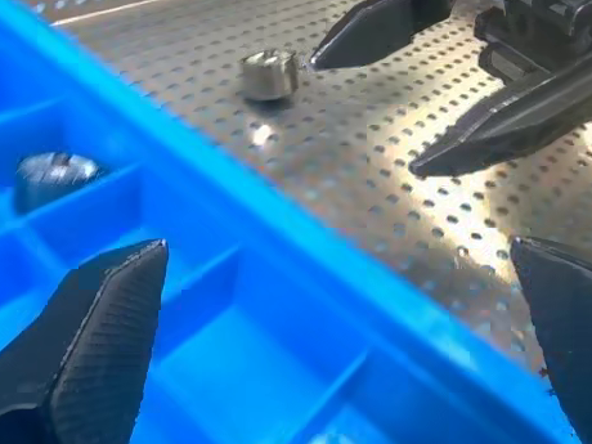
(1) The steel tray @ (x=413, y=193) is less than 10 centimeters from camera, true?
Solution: No.
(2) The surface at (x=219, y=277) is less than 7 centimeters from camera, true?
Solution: No.
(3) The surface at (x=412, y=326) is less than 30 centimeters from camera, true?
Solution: Yes.
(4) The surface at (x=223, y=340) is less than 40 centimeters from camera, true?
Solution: Yes.
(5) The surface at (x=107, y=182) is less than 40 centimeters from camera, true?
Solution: Yes.
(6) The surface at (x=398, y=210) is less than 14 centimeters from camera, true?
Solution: No.
